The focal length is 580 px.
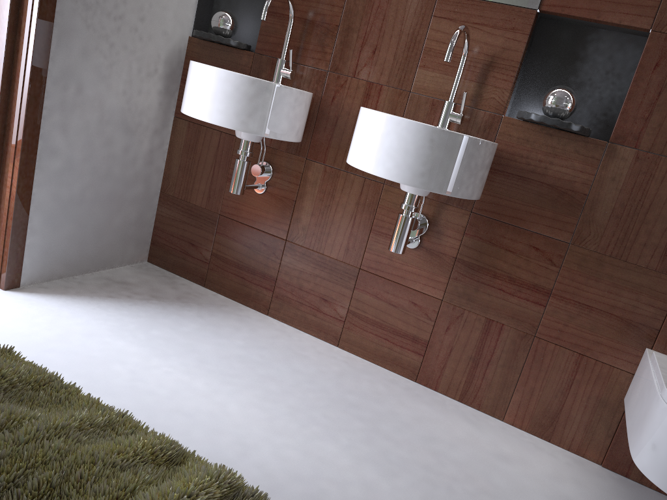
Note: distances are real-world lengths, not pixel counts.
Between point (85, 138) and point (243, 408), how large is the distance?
1093 millimetres

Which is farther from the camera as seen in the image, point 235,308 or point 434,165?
point 235,308

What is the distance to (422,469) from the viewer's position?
1549mm

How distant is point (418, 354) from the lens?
2.03 meters

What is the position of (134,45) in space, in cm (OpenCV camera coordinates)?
(-70, -72, 204)

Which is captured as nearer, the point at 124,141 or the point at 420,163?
the point at 420,163

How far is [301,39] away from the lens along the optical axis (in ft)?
6.77

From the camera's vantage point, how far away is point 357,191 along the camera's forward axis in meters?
2.05

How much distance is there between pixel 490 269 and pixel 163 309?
1153 millimetres

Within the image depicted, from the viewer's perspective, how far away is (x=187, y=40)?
7.44ft

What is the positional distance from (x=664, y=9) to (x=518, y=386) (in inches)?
46.9

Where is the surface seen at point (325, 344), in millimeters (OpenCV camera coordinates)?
(-30, 352, 2162)

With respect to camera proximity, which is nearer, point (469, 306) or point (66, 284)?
point (469, 306)

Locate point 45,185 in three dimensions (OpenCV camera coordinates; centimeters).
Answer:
(-95, -21, 191)

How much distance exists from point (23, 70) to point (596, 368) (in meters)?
1.97

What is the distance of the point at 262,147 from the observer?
2.14m

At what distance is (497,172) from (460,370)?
68 centimetres

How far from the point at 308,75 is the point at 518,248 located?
95 cm

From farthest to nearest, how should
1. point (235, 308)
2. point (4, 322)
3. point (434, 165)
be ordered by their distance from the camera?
point (235, 308) > point (4, 322) > point (434, 165)

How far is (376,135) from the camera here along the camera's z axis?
157 centimetres

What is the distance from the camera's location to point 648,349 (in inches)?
67.1

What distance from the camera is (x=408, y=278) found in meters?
2.01

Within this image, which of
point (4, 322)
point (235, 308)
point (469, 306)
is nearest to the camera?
point (4, 322)
